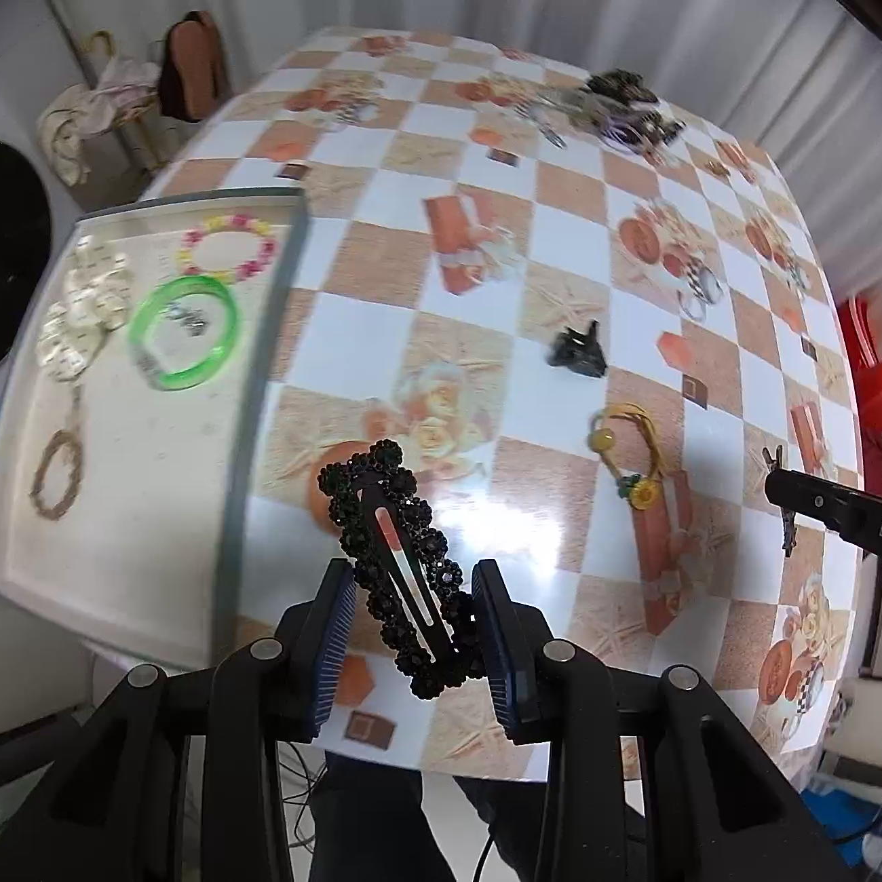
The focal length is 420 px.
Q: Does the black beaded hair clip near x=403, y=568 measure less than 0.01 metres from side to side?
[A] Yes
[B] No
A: [B]
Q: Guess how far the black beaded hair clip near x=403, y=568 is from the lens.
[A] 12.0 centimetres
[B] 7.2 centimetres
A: [A]
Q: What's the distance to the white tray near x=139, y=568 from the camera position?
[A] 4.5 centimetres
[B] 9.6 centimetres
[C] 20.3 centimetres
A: [C]
